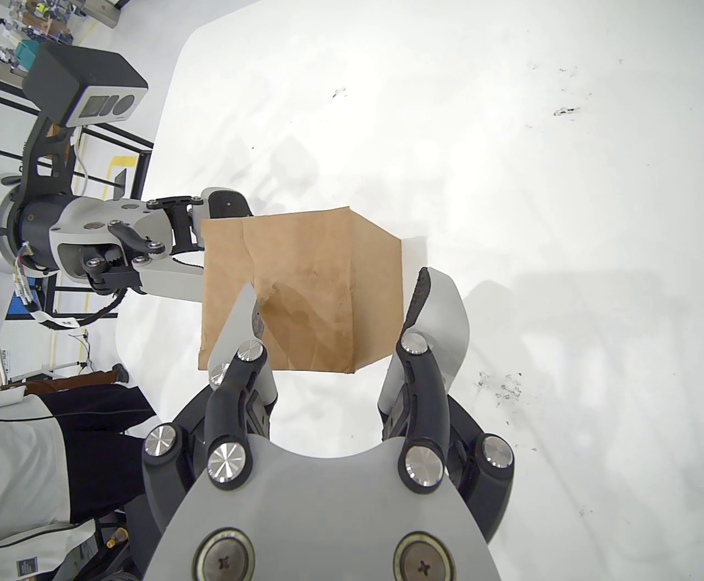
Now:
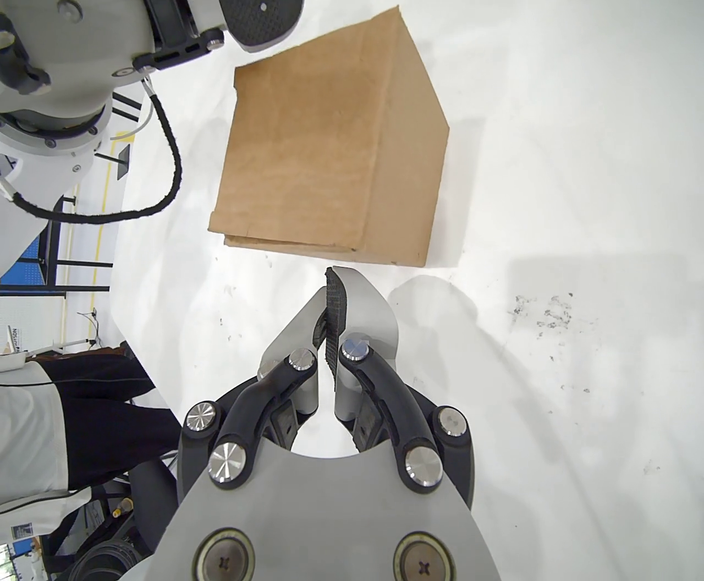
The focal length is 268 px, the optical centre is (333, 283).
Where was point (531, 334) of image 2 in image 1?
[491, 403]
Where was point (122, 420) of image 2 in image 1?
[121, 453]
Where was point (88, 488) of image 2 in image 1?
[91, 521]
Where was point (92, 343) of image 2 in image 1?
[83, 366]
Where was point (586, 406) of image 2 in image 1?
[533, 462]
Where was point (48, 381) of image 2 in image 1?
[49, 414]
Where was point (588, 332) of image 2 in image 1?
[533, 404]
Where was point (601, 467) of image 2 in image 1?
[546, 509]
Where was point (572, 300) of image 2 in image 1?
[521, 379]
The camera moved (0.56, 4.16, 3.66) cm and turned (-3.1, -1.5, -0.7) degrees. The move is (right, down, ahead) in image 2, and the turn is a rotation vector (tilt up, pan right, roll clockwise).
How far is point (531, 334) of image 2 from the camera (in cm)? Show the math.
Match in image 1: (491, 403)
Lens distortion: too large to triangulate
Depth ≈ 12.2 cm
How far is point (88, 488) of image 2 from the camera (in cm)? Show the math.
Match in image 1: (91, 521)
Lens distortion: too large to triangulate
Depth ≈ 59.5 cm
